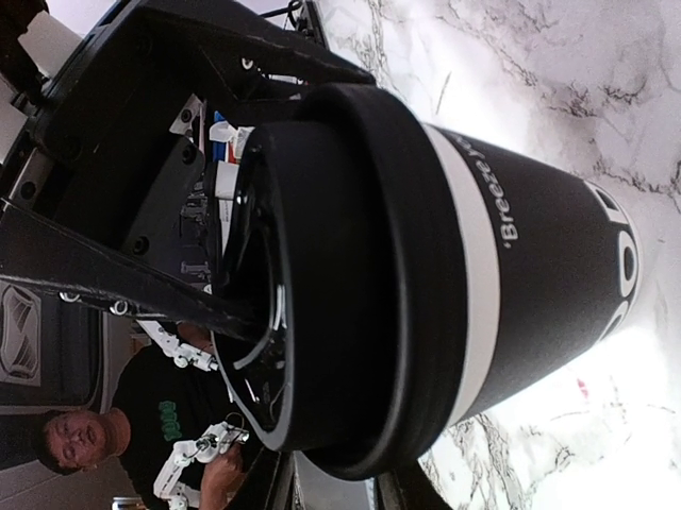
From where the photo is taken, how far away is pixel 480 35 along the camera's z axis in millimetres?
164

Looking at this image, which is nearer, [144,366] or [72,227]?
[72,227]

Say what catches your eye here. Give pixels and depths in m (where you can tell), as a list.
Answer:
- white band (474,287)
- lid (362,266): 0.050 m

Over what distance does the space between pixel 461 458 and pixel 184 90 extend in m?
0.241

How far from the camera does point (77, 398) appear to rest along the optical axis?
3584 mm

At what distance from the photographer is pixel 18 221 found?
0.068m

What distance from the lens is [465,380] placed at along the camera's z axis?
0.176ft

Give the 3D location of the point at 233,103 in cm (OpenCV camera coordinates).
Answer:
(-3.6, -5.5, 12.5)

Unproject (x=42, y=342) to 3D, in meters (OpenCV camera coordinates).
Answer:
(-3.265, 1.016, 3.160)

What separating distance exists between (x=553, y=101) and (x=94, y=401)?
205.05 inches

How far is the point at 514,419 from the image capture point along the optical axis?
6.06 inches

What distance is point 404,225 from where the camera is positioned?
0.048 meters

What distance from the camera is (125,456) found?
2.937ft

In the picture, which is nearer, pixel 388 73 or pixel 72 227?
pixel 72 227

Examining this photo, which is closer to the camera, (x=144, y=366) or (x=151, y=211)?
(x=151, y=211)

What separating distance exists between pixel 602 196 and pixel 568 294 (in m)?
0.054

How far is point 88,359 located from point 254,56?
4.967 metres

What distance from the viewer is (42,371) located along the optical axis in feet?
10.243
